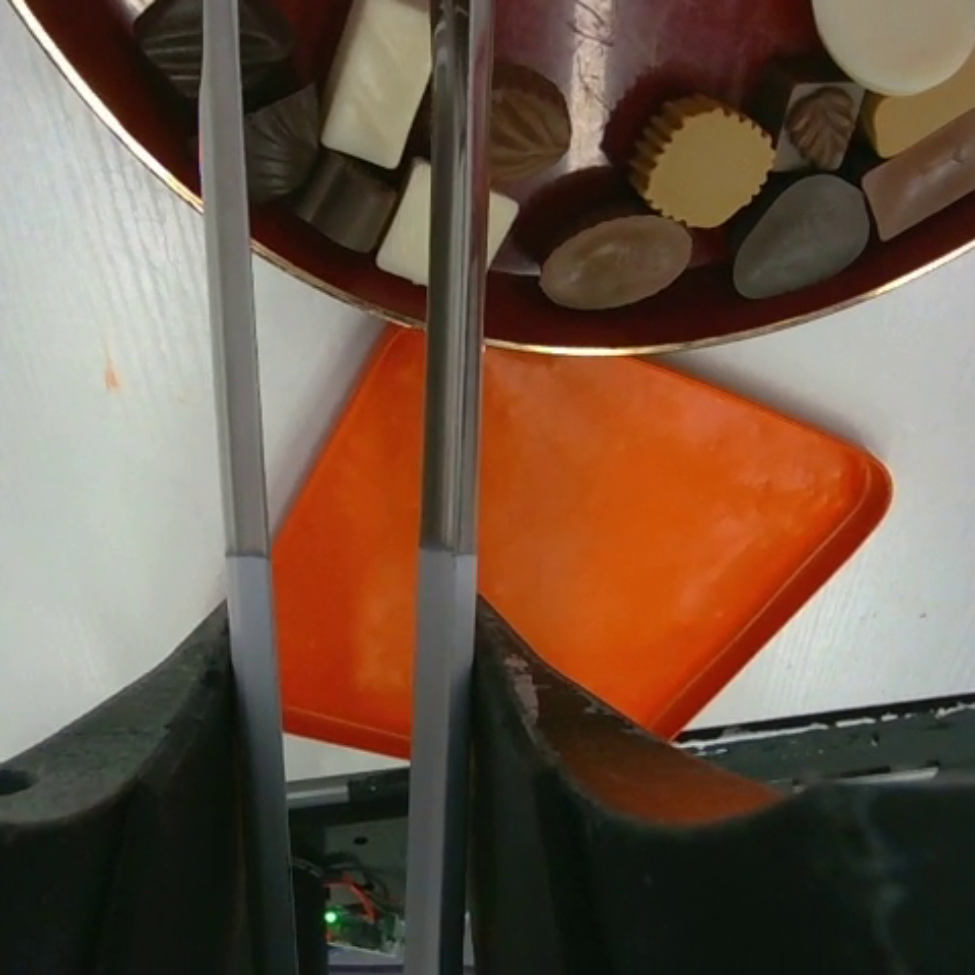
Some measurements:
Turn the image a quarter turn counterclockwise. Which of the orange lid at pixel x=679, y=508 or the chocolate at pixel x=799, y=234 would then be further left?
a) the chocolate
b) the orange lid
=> a
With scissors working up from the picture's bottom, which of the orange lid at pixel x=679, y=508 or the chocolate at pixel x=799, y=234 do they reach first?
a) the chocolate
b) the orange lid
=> b
